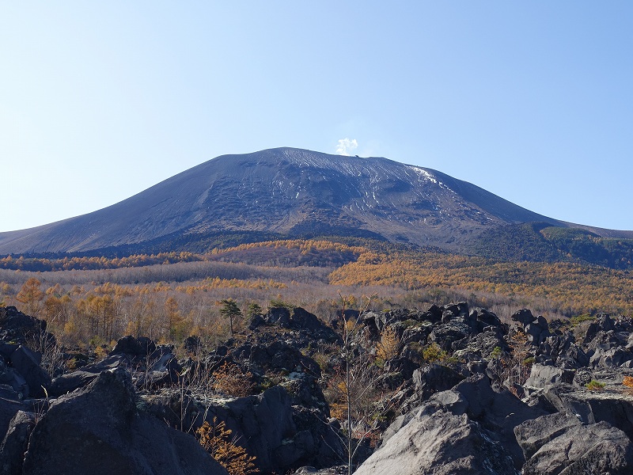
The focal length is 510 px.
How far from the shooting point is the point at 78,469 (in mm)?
5258

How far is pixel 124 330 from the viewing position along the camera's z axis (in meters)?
59.6

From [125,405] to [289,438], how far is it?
7689 millimetres

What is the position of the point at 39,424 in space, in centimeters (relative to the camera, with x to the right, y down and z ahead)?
(-290, 196, 538)

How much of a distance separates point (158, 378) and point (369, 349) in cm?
2436

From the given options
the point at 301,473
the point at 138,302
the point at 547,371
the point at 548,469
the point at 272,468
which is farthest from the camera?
the point at 138,302

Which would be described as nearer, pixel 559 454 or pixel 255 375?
pixel 559 454

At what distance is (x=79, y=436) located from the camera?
5363 mm

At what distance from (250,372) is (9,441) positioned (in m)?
14.0

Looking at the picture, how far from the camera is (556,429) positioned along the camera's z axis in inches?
281

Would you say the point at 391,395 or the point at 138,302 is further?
the point at 138,302

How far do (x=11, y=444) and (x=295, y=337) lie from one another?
124ft

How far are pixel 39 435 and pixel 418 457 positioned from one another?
3961mm

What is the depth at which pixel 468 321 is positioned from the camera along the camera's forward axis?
40.3 m

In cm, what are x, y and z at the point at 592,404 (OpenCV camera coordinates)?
(538, 326, 1002)

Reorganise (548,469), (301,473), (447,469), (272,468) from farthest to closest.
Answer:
(272,468)
(301,473)
(548,469)
(447,469)

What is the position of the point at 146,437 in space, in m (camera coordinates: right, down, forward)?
(-1.98, 2.33, 5.99)

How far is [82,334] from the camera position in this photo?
183 ft

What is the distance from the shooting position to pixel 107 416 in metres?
5.62

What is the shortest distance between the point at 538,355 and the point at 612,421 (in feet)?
68.7

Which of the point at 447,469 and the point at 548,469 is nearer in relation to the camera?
the point at 447,469

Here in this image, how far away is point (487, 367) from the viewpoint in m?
23.9

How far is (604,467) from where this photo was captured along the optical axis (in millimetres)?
5359
